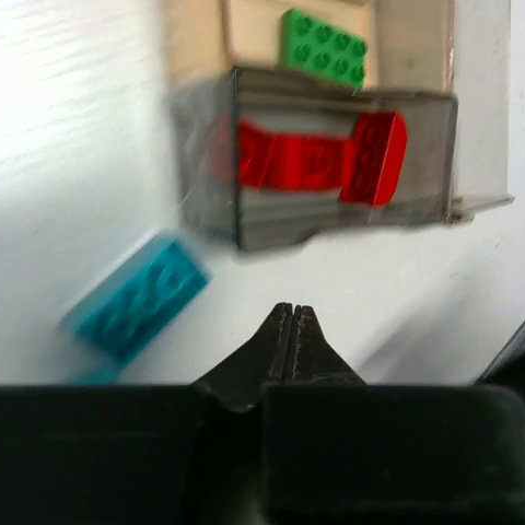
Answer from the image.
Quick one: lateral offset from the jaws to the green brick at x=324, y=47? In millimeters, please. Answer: Right by 13 mm.
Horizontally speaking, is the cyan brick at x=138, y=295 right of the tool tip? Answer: No.
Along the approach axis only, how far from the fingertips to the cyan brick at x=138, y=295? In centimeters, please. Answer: 3.7 cm.
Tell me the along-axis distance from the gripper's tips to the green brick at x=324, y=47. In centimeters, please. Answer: 19.2 cm.
